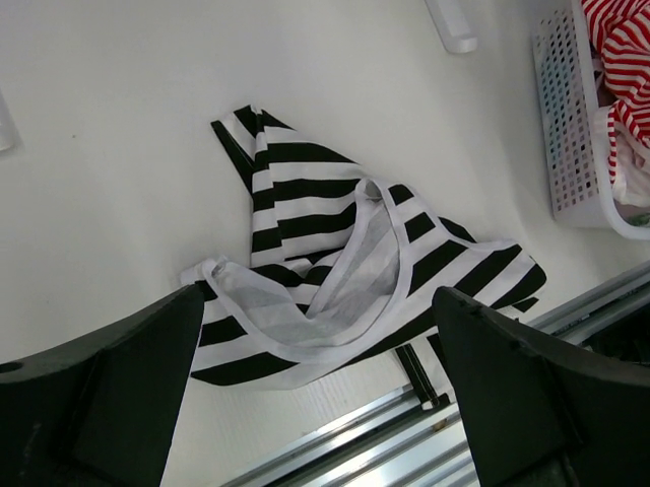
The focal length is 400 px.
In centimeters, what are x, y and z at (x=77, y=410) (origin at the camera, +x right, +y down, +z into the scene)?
(-4.8, 3.2, 7.6)

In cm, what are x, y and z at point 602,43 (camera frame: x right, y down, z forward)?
(28.5, -21.1, 40.4)

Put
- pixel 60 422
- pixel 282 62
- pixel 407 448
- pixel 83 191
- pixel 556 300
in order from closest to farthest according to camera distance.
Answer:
pixel 60 422 < pixel 83 191 < pixel 407 448 < pixel 282 62 < pixel 556 300

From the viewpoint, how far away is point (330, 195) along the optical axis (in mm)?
411

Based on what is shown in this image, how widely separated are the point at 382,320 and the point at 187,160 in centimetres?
24.3

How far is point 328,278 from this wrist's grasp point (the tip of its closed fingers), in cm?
21.3

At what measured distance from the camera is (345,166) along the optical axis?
16.66 inches

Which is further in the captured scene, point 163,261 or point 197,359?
point 163,261

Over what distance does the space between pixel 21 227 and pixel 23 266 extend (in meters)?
0.035

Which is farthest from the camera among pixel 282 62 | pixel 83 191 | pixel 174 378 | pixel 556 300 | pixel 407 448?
pixel 556 300

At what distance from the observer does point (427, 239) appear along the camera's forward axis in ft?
1.289

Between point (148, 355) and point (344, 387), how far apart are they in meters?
0.312

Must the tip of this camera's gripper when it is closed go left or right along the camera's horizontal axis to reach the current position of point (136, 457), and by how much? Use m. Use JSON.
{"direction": "left", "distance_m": 0.046}

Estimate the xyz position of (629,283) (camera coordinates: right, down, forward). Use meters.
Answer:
(0.389, 0.047, 0.503)

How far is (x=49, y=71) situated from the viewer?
37.4cm

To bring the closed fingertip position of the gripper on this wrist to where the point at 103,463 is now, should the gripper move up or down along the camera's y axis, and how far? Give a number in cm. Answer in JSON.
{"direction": "down", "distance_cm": 2.8}

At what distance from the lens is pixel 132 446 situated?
9.7 cm

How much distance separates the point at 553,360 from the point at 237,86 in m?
0.413

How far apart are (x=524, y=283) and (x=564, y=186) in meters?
0.146

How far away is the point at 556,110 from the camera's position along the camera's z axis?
46.8cm

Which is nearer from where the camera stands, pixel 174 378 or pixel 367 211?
pixel 174 378

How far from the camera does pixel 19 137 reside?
0.357 metres

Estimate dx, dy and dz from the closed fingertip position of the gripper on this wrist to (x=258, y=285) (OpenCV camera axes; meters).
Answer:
(-0.058, 0.015, 0.201)

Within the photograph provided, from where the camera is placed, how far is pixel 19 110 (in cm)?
36.1

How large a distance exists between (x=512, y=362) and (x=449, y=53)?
498 mm

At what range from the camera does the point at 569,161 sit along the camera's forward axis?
1.449 feet

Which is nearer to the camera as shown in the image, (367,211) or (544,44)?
(367,211)
